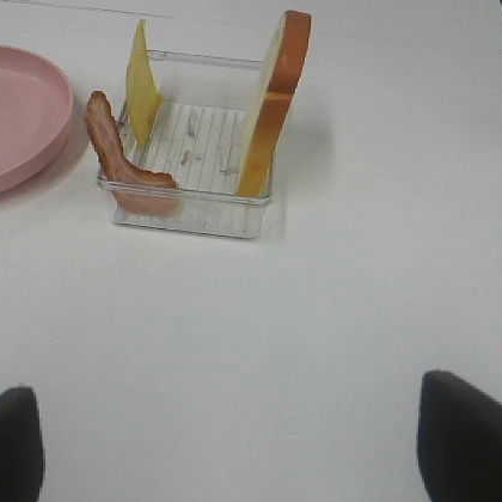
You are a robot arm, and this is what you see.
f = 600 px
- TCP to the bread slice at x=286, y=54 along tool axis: 34 cm
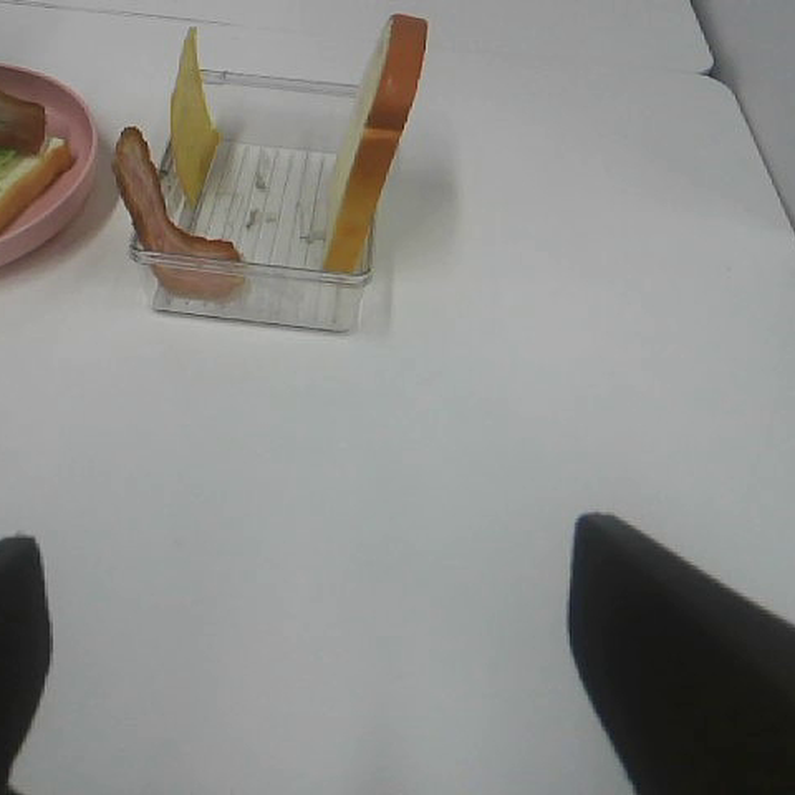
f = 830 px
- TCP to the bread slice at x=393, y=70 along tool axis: 34 cm
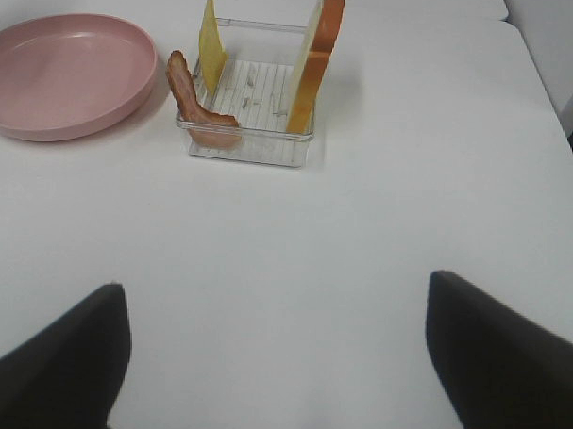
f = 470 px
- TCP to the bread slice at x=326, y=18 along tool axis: 34 cm
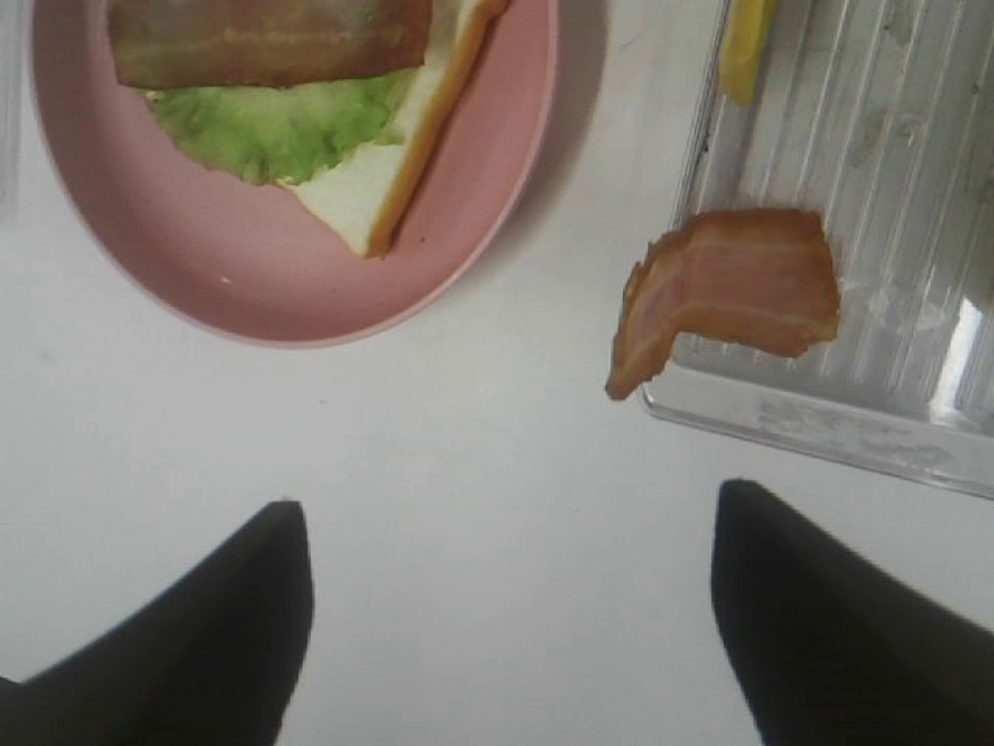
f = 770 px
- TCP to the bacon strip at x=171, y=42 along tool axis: 21 cm
